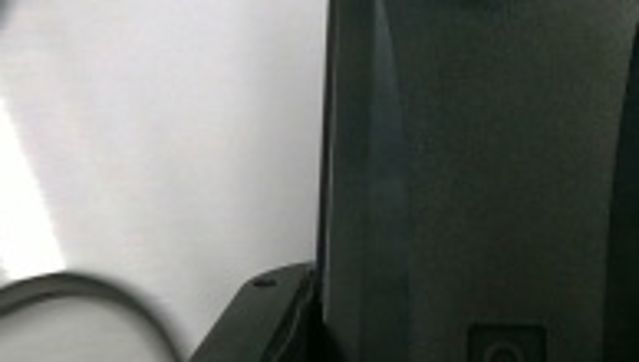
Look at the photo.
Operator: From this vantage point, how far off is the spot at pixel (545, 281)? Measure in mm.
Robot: I'd estimate 73 millimeters.
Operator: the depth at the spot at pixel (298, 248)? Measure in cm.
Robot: Estimated at 12.0 centimeters.
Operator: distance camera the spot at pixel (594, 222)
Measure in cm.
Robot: It's 7.5 centimeters away.
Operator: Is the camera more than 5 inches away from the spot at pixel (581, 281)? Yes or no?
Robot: no
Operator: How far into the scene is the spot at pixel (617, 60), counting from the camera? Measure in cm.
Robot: Roughly 7.9 centimeters from the viewpoint.
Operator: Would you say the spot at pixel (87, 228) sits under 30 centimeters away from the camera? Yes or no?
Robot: yes
